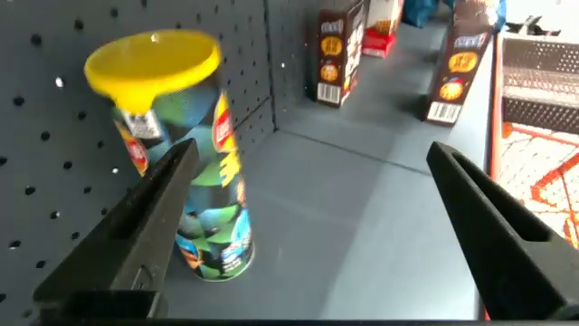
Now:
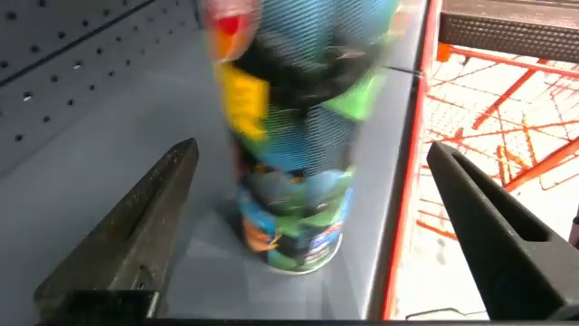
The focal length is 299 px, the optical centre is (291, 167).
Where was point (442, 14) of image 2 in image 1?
[503, 98]
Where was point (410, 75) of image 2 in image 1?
hidden
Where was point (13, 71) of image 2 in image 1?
hidden
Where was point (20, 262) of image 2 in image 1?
out of view
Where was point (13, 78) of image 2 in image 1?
hidden
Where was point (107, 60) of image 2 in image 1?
hidden
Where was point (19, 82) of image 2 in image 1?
hidden
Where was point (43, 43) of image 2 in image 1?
hidden
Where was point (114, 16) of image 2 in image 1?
hidden
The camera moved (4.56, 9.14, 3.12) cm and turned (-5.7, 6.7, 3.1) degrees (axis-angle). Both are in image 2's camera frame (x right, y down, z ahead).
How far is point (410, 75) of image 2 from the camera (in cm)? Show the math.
Same point in image 1: hidden, so can't triangulate
Estimated depth ≈ 35.2 cm
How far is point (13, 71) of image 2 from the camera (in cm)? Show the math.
Same point in image 1: hidden, so can't triangulate
Estimated depth ≈ 22.6 cm
